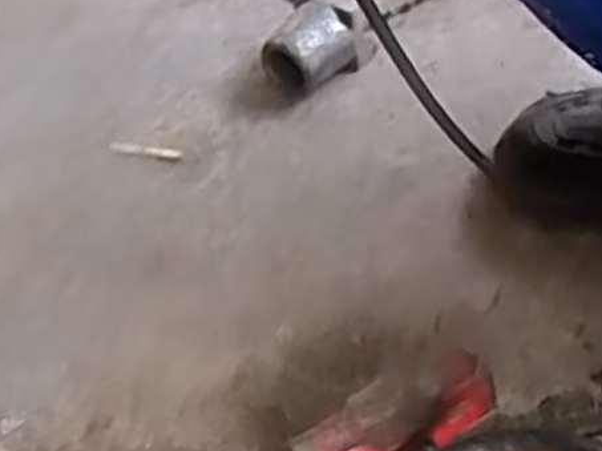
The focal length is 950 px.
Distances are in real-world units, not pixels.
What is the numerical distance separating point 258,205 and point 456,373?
0.681 ft

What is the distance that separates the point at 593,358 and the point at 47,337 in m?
0.315

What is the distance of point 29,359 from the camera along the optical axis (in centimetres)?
55.8

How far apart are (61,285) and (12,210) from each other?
3.38 inches

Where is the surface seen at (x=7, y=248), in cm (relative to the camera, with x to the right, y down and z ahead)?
(-19.0, 1.5, 62.8)

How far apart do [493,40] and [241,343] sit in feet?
1.113

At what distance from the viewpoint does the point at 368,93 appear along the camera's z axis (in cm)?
70.2

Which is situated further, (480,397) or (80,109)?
(80,109)

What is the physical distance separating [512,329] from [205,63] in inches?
13.56

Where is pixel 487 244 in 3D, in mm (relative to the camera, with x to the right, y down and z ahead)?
(115, 11, 583)

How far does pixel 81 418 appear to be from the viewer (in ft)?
1.729

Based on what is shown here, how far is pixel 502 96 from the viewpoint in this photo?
68.5cm

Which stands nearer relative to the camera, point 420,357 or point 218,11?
point 420,357

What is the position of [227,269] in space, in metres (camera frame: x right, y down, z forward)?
(-0.045, 0.027, 0.595)

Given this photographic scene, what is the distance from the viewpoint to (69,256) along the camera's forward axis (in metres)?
0.617

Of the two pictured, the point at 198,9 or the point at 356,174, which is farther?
the point at 198,9

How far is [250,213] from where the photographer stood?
0.628 m

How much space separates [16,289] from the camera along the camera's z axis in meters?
0.600

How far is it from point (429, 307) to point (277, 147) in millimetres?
180

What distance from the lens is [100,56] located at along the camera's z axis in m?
0.768

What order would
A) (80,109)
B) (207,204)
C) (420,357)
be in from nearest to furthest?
(420,357), (207,204), (80,109)

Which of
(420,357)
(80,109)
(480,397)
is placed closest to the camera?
(480,397)

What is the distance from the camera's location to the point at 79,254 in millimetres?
616
